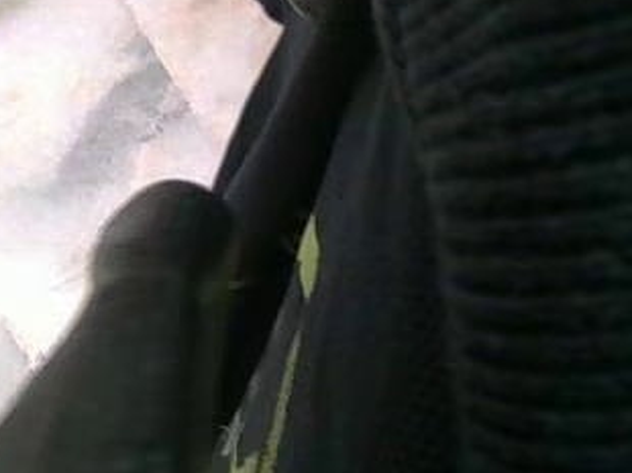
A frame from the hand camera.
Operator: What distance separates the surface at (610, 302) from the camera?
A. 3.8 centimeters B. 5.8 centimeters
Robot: B.
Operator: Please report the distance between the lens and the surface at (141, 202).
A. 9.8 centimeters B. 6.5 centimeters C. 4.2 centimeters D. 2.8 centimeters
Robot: A.
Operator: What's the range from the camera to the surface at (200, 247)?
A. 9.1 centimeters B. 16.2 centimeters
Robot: A.
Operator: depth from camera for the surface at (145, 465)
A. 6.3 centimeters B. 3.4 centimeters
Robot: A.
